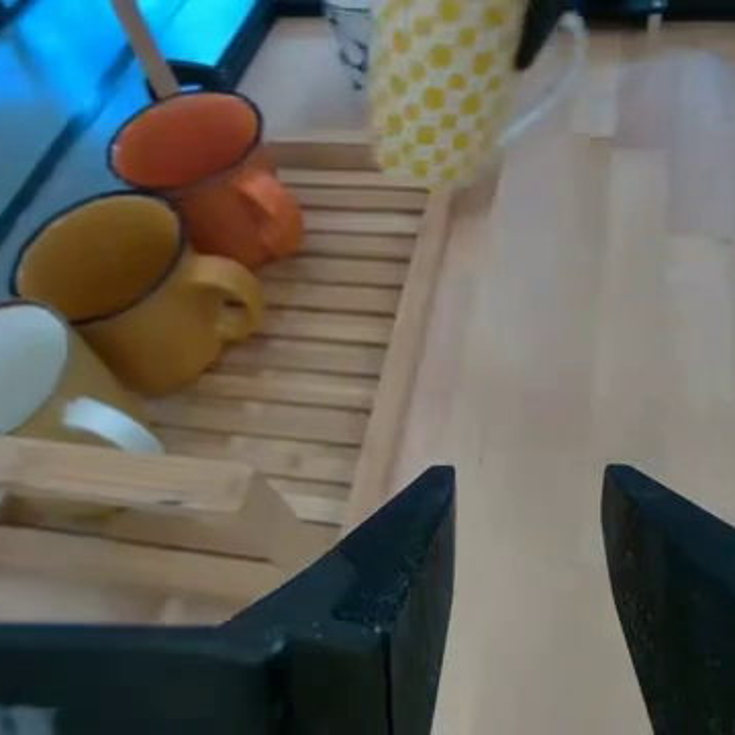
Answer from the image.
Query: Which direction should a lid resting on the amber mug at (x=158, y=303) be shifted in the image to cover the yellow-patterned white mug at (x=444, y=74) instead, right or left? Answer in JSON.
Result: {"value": "right"}
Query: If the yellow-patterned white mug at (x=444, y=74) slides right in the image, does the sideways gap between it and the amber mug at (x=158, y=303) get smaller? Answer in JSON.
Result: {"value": "no"}
